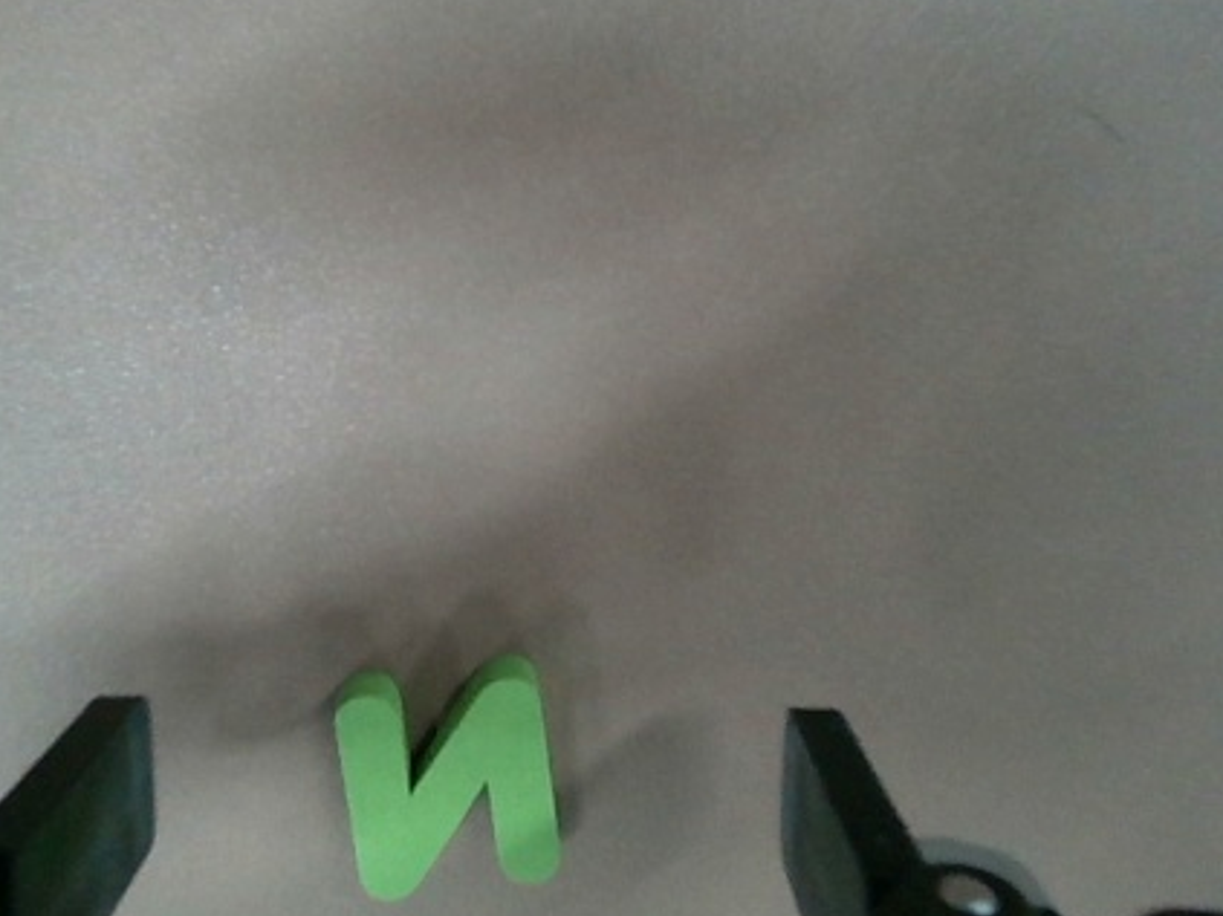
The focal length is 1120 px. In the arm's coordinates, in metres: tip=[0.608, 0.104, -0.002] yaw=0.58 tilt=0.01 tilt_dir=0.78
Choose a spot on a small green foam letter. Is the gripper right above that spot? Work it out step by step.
Small green foam letter: pixel (492, 732)
Spot straight below the gripper: (467, 765)
Offset right in the image ≈ 0.004 m
Offset up in the image ≈ 0.007 m
Image right, in the arm's axes = (cos(yaw), sin(yaw)) = (cos(0.58), sin(0.58)) = (0.836, 0.548)
Image up, in the arm's axes = (-sin(yaw), cos(yaw)) = (-0.548, 0.836)
Move = offset right × image right + offset up × image up = 0.004 × (0.836, 0.548) + 0.007 × (-0.548, 0.836) = (0.000, 0.008) m
New position = tip + move = (0.608, 0.104) + (0.000, 0.008) = (0.608, 0.112) m
Distance to move = √(0.000² + 0.008²) = 0.008 m
Lined up (within 0.02 m)? 0.008 < 0.02, so yes
